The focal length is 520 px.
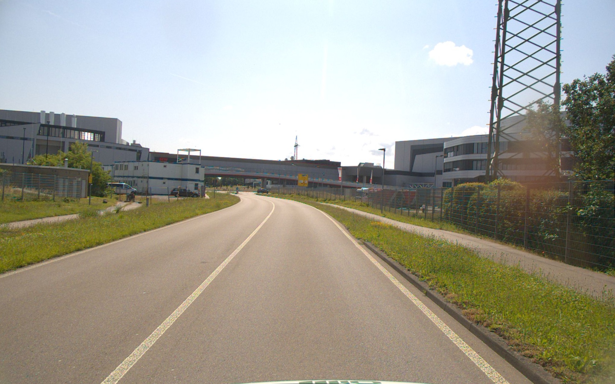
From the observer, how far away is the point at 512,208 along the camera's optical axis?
725 inches

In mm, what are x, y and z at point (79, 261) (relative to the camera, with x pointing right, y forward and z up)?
(-4709, 10462, -1406)

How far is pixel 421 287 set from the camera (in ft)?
27.4

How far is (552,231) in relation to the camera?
1495 cm

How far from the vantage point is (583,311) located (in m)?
6.34

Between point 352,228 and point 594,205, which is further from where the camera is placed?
point 352,228

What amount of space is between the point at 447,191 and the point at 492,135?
5.25 m

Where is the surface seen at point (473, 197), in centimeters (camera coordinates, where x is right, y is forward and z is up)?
(667, 2136, -35)

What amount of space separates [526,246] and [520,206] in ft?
7.26

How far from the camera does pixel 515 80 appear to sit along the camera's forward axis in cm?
2902

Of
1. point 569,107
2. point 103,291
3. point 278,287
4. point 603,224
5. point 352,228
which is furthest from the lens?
point 352,228

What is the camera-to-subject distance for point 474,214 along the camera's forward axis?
21238mm

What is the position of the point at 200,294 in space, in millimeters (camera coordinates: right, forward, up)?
(-1649, 7581, -1482)

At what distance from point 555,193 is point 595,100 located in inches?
116

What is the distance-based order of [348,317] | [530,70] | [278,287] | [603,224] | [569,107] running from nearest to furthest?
[348,317], [278,287], [603,224], [569,107], [530,70]

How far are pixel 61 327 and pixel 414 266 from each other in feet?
20.2

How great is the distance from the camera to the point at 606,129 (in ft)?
49.0

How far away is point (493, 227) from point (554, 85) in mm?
13423

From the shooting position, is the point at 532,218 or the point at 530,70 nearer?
the point at 532,218

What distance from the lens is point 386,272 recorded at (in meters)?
9.95

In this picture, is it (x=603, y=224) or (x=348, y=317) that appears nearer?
(x=348, y=317)

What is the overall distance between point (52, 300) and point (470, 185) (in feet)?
71.4

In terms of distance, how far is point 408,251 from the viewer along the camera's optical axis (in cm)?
1160
